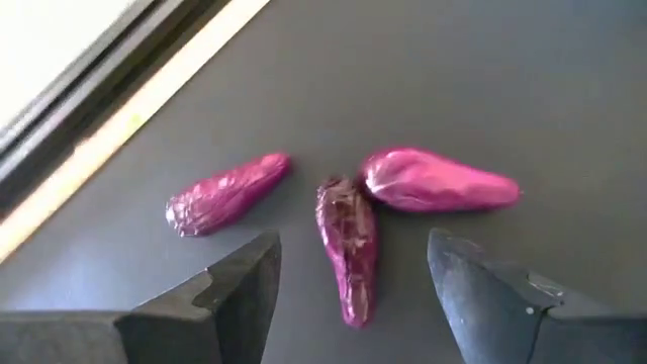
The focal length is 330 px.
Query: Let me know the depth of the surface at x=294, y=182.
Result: 155 mm
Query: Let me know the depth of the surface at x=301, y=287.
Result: 147 mm
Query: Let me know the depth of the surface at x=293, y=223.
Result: 152 mm
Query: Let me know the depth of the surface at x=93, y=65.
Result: 181 mm
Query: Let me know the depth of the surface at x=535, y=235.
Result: 131 mm
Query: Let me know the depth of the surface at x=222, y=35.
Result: 176 mm
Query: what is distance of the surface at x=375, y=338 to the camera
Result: 137 mm
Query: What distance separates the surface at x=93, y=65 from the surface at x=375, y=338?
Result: 205 mm
